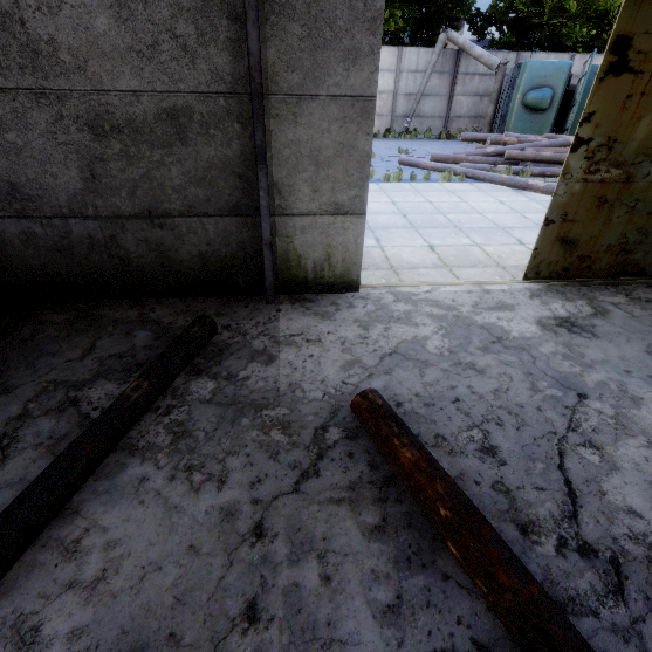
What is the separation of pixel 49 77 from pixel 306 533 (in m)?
4.99

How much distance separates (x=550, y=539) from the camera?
2.72 metres

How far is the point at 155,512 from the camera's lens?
110 inches

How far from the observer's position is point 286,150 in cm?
448

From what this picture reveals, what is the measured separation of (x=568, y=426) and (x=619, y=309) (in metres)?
2.96

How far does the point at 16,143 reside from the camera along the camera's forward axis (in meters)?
4.15

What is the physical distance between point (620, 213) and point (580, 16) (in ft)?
72.3

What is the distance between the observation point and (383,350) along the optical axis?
452cm

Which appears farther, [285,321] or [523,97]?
[523,97]

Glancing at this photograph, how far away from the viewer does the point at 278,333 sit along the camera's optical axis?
15.6 ft

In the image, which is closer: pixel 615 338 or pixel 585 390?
pixel 585 390

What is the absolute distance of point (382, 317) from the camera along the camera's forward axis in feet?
16.8

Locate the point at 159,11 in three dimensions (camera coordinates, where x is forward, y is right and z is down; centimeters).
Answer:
(368, -161, -304)

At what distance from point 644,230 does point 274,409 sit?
6290 mm

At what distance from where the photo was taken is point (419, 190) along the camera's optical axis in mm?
11065

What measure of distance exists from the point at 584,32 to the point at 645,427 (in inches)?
946

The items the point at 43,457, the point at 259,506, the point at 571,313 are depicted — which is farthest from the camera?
the point at 571,313

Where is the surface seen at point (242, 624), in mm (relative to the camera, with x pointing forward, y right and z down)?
(2243, -506, 1818)

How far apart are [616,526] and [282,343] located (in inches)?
138

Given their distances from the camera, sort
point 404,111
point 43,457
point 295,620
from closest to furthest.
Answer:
point 295,620 → point 43,457 → point 404,111

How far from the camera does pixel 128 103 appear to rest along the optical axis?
13.3ft

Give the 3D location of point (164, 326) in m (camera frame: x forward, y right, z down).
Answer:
(4.82, -2.08, 0.01)

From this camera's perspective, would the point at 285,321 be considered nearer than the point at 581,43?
Yes
